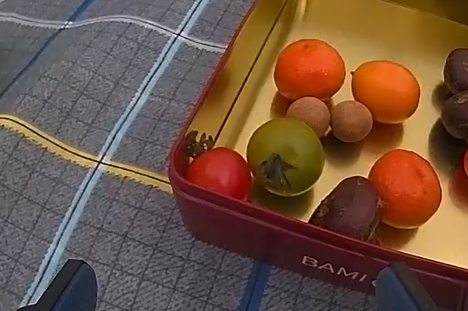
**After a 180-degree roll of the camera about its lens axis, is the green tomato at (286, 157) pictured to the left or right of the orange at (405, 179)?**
right

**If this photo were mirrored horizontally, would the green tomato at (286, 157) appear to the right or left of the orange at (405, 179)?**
right

